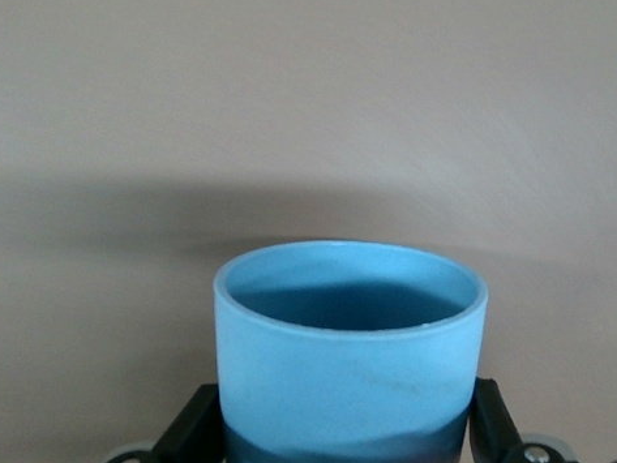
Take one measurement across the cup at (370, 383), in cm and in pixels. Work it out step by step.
True size ≈ 6.8 cm
Edge pixels: (219, 383), (474, 383)
Apparent size = 474 - 219 = 255 px
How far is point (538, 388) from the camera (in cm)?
21.5
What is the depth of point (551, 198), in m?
0.211
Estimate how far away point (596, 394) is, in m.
0.217
